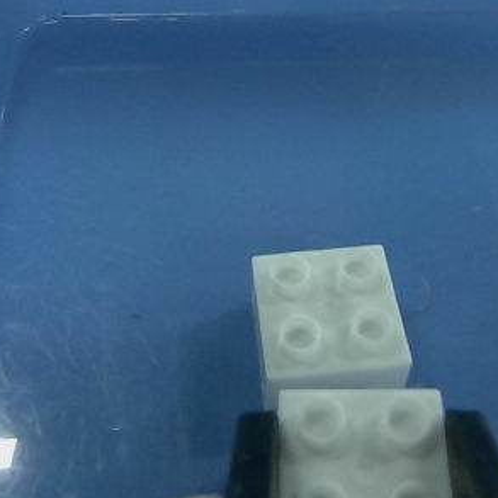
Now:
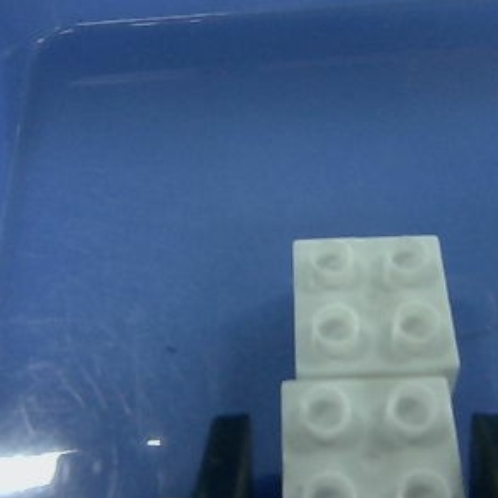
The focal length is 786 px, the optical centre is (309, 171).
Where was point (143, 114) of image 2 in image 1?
[120, 103]
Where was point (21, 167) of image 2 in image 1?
[4, 146]
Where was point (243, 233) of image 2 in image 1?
[207, 216]
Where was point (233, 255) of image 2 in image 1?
[197, 235]
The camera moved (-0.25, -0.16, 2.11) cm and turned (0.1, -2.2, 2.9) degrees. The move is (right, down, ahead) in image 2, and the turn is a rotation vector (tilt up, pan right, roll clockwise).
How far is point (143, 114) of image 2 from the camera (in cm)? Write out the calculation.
Match in image 1: (120, 103)
Lens distortion: small
Without the rotation = (120, 103) rotated by (-0.1, 2.2, -2.9) degrees = (149, 114)
Parallax in x = 149 - 143 = 6 px, too small to triangulate
Depth ≈ 22.7 cm
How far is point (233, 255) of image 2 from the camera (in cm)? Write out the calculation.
Match in image 1: (197, 235)
Lens distortion: small
Without the rotation = (197, 235) rotated by (-0.1, 2.2, -2.9) degrees = (231, 241)
Parallax in y = 241 - 255 = -14 px
Pixels from centre = 241 - 171 = 70 px
Depth = (focal length × move down - pixels from centre × move ahead) / parallax = (786 × (-0.16) - 70 × 2.11) / (-14) = (-125.76 - 147.7) / (-14) = -273.46 / (-14) = 19.5 cm
